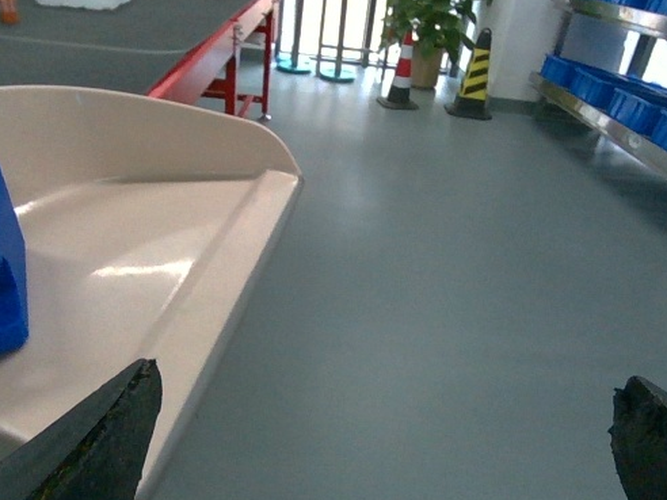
what is distance of pixel (67,148) to the camera
[A] 20cm [B] 30cm
B
What's the camera's distance to pixel (50,297)?
[A] 42cm [B] 24cm
B
Work out how far pixel (79,408) is from the camera's viewpoint.
[A] 12cm [B] 8cm [C] 19cm
B
From the camera's point of view, is pixel (231,244) or pixel (168,90) farther away?
[A] pixel (231,244) [B] pixel (168,90)
B
